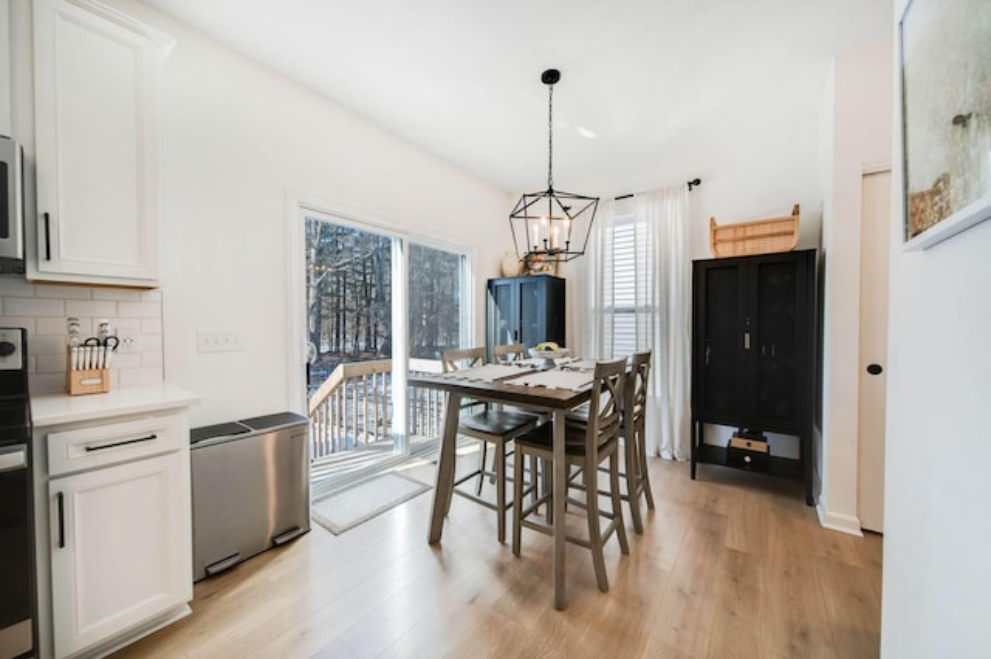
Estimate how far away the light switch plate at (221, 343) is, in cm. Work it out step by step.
Endpoints: (197, 342), (245, 341)
Real size ≈ 28.2 cm
Apparent size = √((245 − 197)² + (342 − 341)²) = 48 px
Focal length ≈ 380 px
Depth = focal length × real size ÷ apparent size = 380 × 28.2 ÷ 48 = 223.2 cm
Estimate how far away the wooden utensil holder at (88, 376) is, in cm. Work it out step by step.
Endpoints: (66, 373), (110, 373)
Real size ≈ 19.6 cm
Apparent size = 110 − 66 = 44 px
Depth = focal length × real size ÷ apparent size = 380 × 19.6 ÷ 44 = 169.3 cm
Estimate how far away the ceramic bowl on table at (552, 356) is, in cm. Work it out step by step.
Endpoints: (530, 359), (572, 358)
Real size ≈ 31.4 cm
Apparent size = √((572 − 530)² + (359 − 358)²) = 42 px
Depth = focal length × real size ÷ apparent size = 380 × 31.4 ÷ 42 = 284.1 cm
